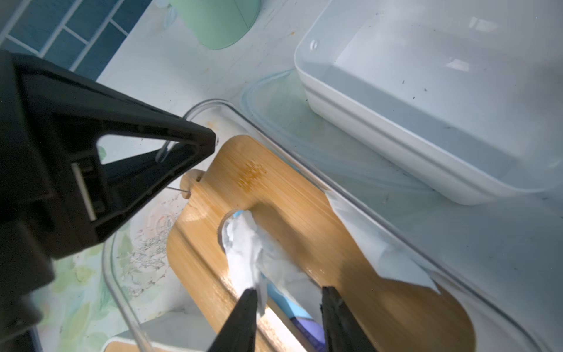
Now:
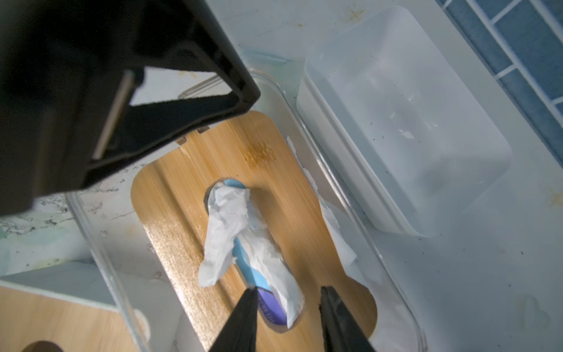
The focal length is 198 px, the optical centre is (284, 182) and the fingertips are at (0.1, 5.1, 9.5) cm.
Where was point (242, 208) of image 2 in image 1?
[248, 231]
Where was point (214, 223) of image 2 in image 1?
[233, 259]
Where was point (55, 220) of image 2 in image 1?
[154, 280]
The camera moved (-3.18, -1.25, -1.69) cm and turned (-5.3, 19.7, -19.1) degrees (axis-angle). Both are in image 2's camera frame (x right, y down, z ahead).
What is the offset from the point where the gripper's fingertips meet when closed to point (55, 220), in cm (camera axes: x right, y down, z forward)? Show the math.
Match in image 1: (154, 280)
Lens distortion: small
With the camera's turn undone = (154, 280) rotated by (5.3, -19.7, 19.1) degrees = (-6, 215)
Disparity in x = -6 - 55 = -61 px
Pixels from centre = -6 - 284 = -290 px
Depth = (focal length * move right - pixels from centre * move ahead) / disparity = (198 * (-3.18) - (-290) * (-1.69)) / (-61) = (-629.64 - 490.1) / (-61) = -1119.74 / (-61) = 18.4 cm
Right of the camera ≈ -21.3 cm
Down from the camera ≈ 3.3 cm
Offset = (right, down, depth) - fingertips = (-21.3, 3.3, 18.4) - (0.1, 5.1, 9.5) = (-21.4, -1.8, 8.9) cm
Between the fingers? no
